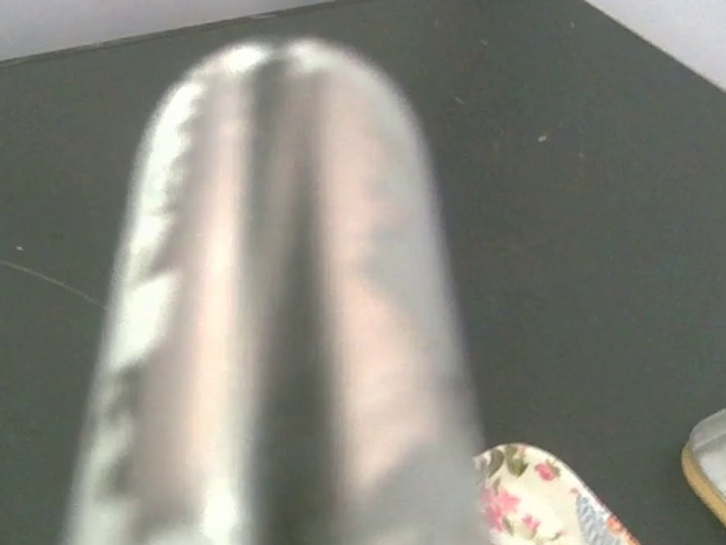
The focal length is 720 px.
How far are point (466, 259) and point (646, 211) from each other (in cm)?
12.8

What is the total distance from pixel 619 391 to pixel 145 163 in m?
0.263

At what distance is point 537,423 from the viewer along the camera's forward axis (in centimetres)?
32.0

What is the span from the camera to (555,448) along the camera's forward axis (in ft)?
1.031

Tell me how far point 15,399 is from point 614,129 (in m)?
0.407

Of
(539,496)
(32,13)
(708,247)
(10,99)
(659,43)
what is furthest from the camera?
(659,43)

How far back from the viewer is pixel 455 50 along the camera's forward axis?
0.533m

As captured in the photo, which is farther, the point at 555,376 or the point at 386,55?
the point at 386,55

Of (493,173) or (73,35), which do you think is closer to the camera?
(493,173)

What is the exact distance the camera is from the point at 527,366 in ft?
1.119

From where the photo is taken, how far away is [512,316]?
36.1 centimetres

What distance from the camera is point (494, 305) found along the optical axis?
36.3cm

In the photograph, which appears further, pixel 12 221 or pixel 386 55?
pixel 386 55

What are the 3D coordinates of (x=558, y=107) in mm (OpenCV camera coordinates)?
(130, -111, 503)

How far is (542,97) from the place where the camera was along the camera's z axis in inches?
20.01

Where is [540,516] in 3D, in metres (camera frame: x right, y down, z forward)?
(0.067, 0.093, 0.287)

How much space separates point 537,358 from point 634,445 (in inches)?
2.09

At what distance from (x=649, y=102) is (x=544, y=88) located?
0.247 ft

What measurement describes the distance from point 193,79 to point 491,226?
205mm

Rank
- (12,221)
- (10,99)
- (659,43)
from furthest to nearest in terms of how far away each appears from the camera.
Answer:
(659,43) → (10,99) → (12,221)

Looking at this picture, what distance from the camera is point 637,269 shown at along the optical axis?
404 mm

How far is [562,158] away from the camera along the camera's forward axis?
0.462 m

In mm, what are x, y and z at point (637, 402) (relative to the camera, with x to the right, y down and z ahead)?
(121, 58, 341)
